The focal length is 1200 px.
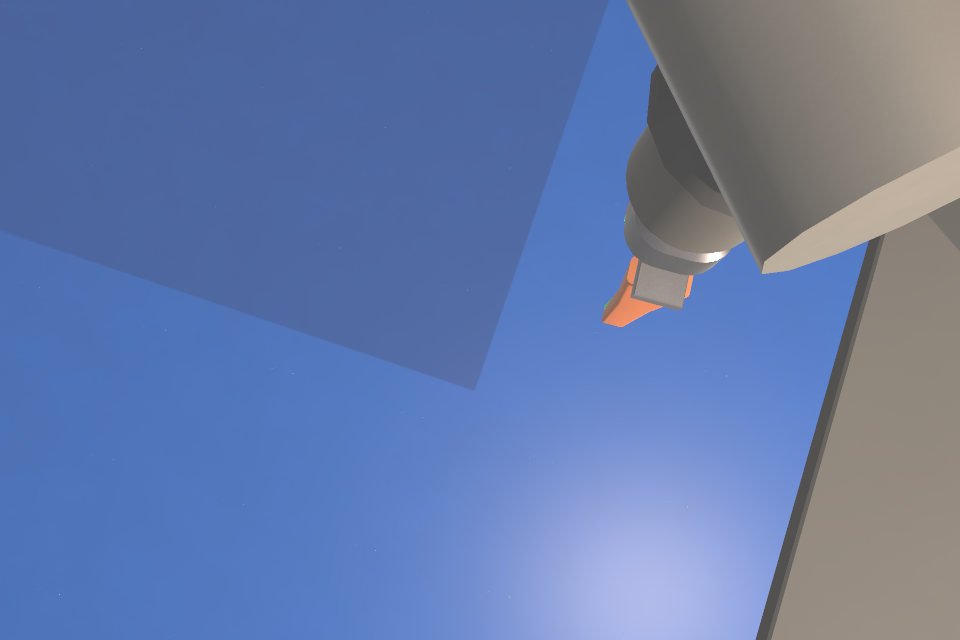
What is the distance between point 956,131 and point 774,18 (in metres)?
0.05

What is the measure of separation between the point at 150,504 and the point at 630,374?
1.793ft

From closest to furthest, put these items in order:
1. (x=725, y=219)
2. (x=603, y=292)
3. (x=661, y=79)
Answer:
(x=661, y=79), (x=725, y=219), (x=603, y=292)

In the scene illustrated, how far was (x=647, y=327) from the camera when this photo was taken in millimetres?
1352

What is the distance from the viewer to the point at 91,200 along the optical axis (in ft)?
4.53

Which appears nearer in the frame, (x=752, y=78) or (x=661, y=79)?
(x=752, y=78)

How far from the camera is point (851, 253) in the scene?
1370 millimetres

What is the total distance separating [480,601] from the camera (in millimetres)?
1291

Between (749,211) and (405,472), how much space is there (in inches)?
39.96

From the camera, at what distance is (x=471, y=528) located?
1307 mm

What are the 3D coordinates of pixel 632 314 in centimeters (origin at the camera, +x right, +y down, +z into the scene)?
(7.2, -0.3, 57.1)

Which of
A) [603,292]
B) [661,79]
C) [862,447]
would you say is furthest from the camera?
[603,292]

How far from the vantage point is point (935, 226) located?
2.391 feet

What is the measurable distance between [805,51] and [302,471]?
1.08m

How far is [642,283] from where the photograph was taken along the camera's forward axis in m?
0.51

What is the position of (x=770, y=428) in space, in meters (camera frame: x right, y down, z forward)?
(0.321, 0.120, 1.329)

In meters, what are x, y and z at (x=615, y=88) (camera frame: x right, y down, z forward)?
(0.159, -0.271, 1.410)

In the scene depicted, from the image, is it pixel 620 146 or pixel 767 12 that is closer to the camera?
pixel 767 12

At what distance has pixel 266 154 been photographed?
139.3cm

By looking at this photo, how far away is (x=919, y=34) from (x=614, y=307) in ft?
0.92

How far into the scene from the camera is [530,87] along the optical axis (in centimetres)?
141.0

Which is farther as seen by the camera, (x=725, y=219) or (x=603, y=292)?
(x=603, y=292)
